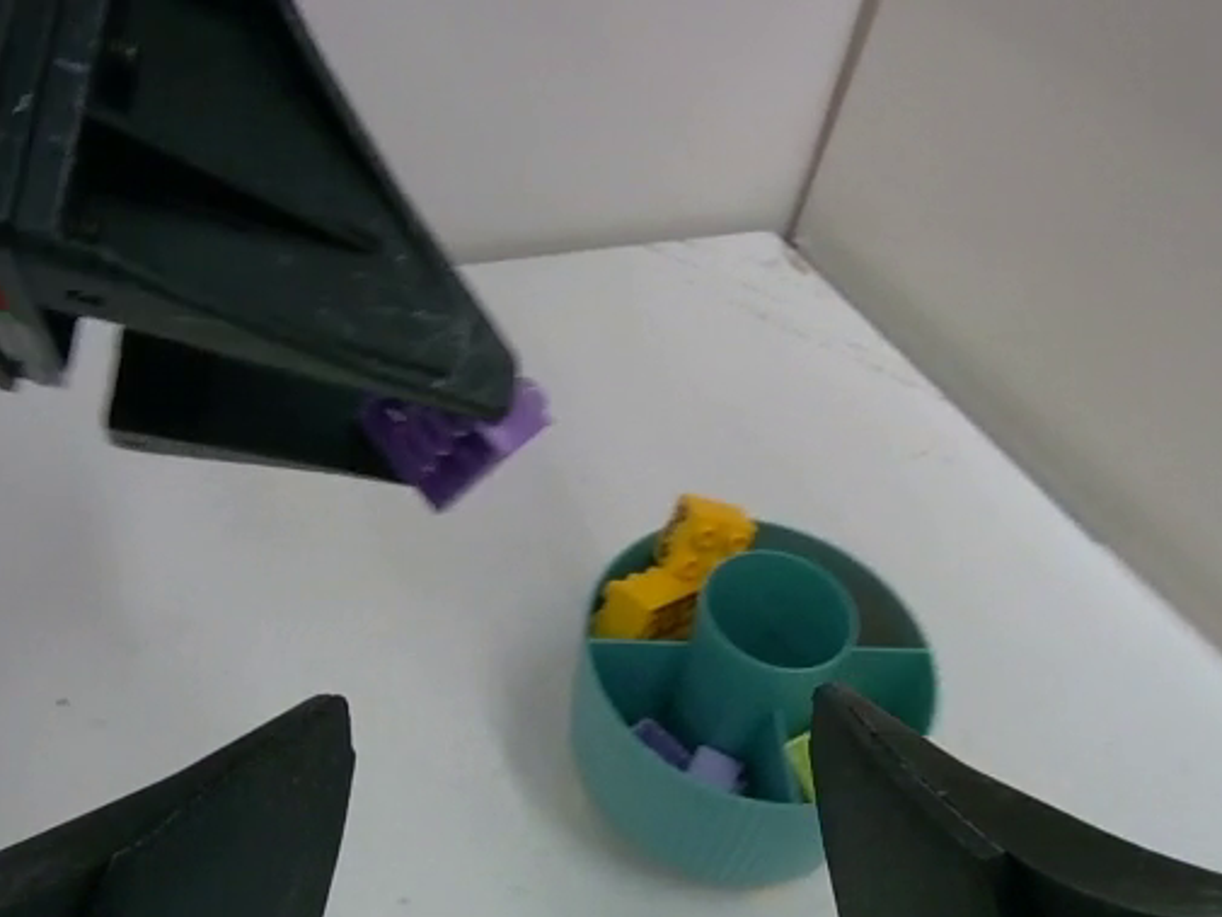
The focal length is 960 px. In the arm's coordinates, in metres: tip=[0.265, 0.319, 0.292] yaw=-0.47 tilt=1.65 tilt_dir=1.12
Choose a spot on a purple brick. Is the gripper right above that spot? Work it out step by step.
Purple brick: at (434, 448)
Spot straight below the gripper: below the picture
Offset right in the picture ≈ -0.032 m
Offset up in the picture ≈ 0.067 m
Picture right, in the arm's axes = (cos(yaw), sin(yaw)) = (cos(-0.47), sin(-0.47)) = (0.892, -0.453)
Picture up, in the arm's axes = (-sin(yaw), cos(yaw)) = (0.453, 0.892)
Move = offset right * picture right + offset up * picture up = -0.032 * (0.892, -0.453) + 0.067 * (0.453, 0.892) = (0.002, 0.074) m
Target = tip + move = (0.265, 0.319) + (0.002, 0.074) = (0.267, 0.393) m
Length of the move = sqrt(0.002^2 + 0.074^2) = 0.074 m
Lined up (within 0.02 m)? 0.074 >= 0.02, so no
